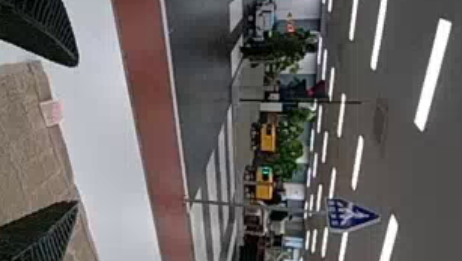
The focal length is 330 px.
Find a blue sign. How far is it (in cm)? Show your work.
Pixel: (349, 216)
Edges: (328, 214), (378, 214)
Span in the image = 378 − 328 = 50 px
Physical span ≈ 47.1 cm
Depth = focal length × physical span / span in the image = 330 × 47.1 / 50 = 310.9 cm
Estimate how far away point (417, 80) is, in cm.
404.9
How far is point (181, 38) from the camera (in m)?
3.50
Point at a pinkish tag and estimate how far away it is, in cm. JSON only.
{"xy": [50, 107], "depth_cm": 33.7}
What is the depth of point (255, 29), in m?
9.26
